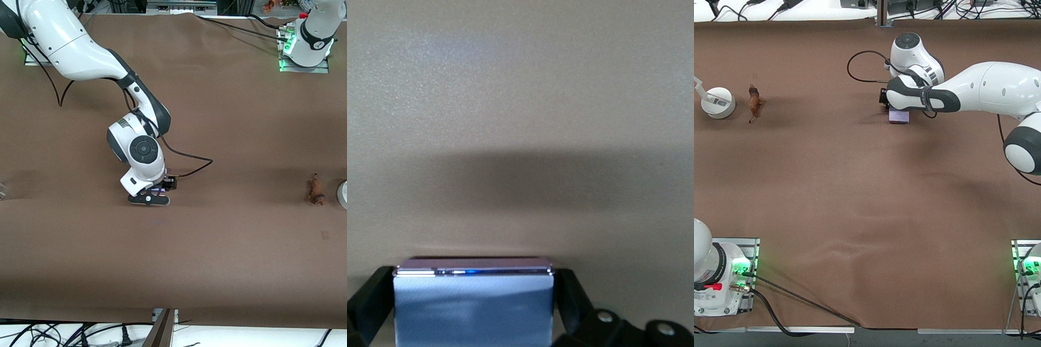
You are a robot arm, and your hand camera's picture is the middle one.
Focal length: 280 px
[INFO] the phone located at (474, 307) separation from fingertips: 39mm
